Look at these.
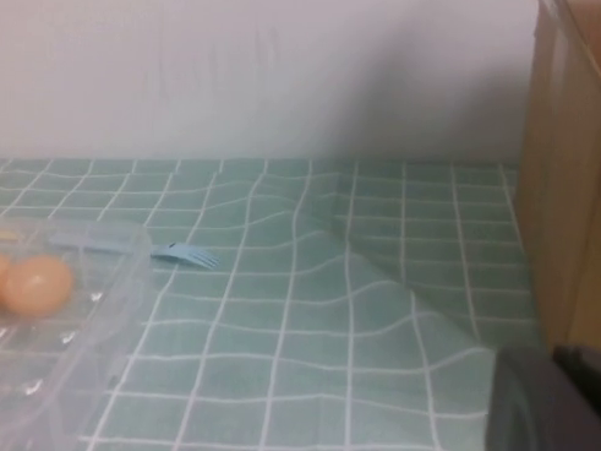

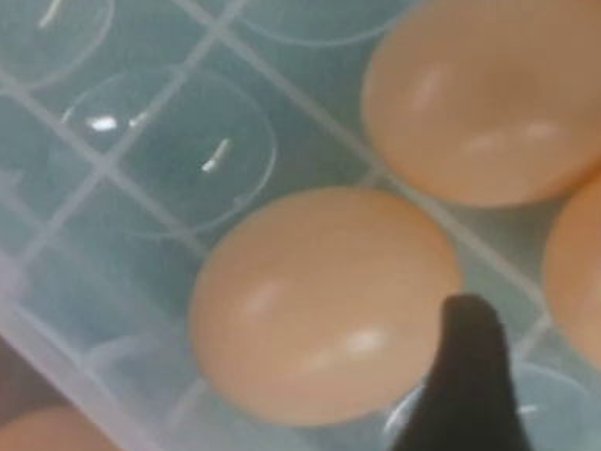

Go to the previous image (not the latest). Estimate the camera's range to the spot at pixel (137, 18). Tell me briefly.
Estimated at 707 millimeters.
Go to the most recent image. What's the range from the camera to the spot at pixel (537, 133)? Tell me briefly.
Looks like 167 millimeters.
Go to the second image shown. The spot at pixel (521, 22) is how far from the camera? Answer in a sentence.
The spot at pixel (521, 22) sits about 168 millimeters away.
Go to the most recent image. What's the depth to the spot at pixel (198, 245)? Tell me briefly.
Roughly 213 millimeters.
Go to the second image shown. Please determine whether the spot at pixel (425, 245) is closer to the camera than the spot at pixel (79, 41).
Yes
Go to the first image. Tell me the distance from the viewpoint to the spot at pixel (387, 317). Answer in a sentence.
It's 487 millimeters away.
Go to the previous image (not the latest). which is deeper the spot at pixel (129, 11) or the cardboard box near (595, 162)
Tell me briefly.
The spot at pixel (129, 11).
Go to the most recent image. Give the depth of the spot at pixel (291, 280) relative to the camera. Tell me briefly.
About 169 millimeters.
